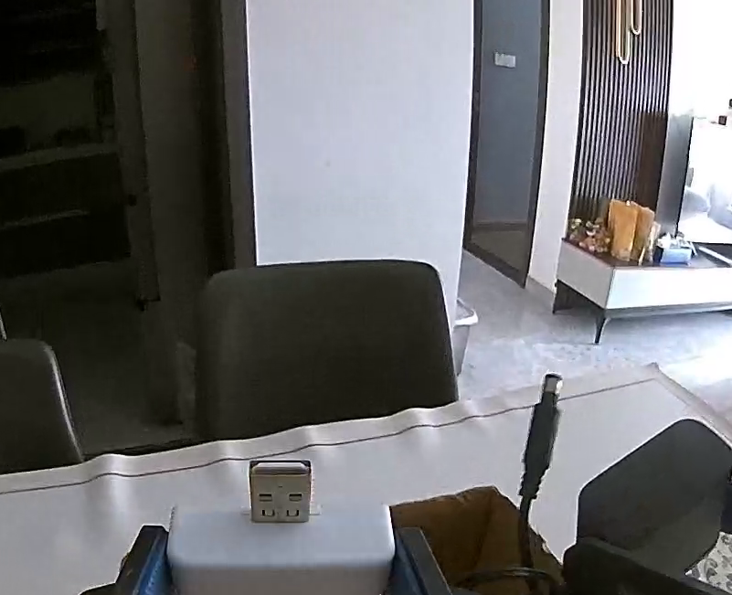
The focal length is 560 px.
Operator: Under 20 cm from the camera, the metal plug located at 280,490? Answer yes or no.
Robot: yes
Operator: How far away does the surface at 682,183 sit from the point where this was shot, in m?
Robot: 2.895 m, roughly.
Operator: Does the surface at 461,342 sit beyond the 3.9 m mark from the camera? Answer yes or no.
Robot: no
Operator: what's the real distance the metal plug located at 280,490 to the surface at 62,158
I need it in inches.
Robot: 127.2 in or so.
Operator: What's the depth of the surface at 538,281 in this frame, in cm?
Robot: About 306.3 cm.
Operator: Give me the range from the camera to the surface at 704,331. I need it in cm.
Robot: The depth is 286.5 cm.
